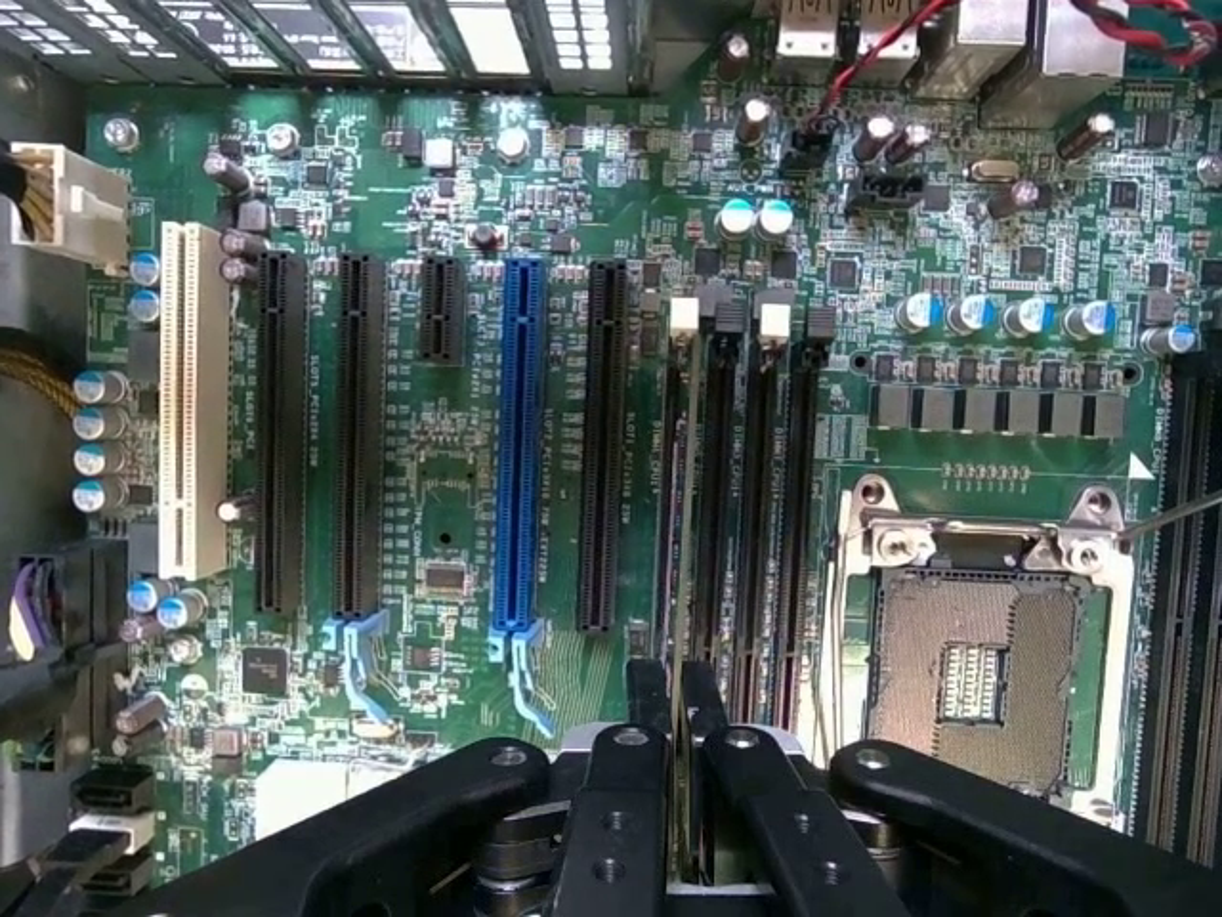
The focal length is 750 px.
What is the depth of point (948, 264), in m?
0.185
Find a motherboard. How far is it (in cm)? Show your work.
Location: (520, 396)
Opposite edges: (106, 473), (1166, 418)
Size in the image = sqrt((1166 - 106)^2 + (473 - 418)^2) = 1061 px
Real size ≈ 26.9 cm
Depth = focal length * real size / size in the image = 750 * 26.9 / 1061 = 19.0 cm
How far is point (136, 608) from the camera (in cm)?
19.0
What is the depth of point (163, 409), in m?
0.178
